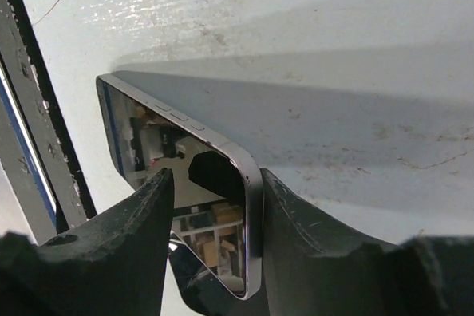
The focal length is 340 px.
Operator: The phone near (158, 140), left of the hand or right of it?
1: left
2: right
Robot: 1
Operator: What's the approach-axis offset to the phone near (158, 140) from the fingertips?
1: 0.5 inches
2: 0.7 inches
3: 0.3 inches
4: 1.2 inches
Robot: 4
